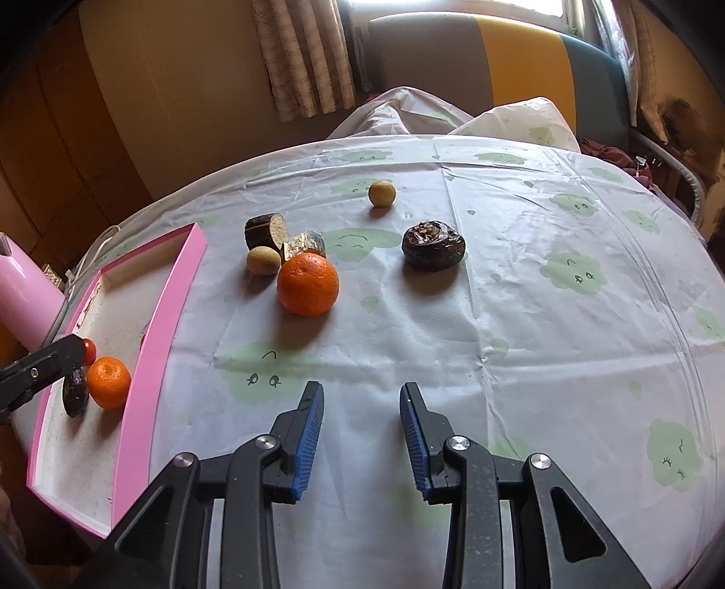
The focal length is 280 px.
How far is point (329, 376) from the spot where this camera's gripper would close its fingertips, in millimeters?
27

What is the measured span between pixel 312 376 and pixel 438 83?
3.277ft

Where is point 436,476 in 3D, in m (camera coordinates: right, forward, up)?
(0.021, 0.067, -0.045)

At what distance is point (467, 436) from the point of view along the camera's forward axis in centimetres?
11.5

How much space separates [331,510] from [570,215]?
0.998 ft

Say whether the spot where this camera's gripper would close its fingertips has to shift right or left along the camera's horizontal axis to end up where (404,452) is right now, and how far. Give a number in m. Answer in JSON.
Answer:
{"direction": "right", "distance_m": 0.019}

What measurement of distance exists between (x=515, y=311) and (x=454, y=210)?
0.384ft

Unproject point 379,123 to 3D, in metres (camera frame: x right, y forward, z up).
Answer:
(0.041, 0.483, 0.404)

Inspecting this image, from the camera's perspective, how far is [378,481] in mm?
109

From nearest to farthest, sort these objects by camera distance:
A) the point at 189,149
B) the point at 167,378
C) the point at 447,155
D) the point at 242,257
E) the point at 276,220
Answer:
the point at 167,378 < the point at 276,220 < the point at 242,257 < the point at 447,155 < the point at 189,149

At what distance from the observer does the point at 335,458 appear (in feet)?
0.392

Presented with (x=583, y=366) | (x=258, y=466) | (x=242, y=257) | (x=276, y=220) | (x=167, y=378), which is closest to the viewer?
(x=258, y=466)

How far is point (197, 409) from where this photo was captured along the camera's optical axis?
5.78 inches

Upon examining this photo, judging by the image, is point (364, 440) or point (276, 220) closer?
point (364, 440)

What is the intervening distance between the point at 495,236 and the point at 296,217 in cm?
18.7

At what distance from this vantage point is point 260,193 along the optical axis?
319mm

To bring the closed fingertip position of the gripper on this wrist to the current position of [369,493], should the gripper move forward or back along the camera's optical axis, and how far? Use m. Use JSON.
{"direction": "back", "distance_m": 0.023}

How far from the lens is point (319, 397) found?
0.118 meters

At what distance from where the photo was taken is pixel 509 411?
4.63 inches

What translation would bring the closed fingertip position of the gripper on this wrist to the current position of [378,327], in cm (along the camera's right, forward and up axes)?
(1.0, 3.5, 3.0)

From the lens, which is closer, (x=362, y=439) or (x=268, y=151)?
(x=362, y=439)

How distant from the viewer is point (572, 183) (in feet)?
0.780

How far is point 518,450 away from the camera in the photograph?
10.4cm

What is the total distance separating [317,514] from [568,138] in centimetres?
69.6

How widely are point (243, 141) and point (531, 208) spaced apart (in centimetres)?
132.3

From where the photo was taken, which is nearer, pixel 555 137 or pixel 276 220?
pixel 276 220

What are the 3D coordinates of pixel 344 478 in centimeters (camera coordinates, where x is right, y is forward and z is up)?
(-0.7, 11.3, -7.5)
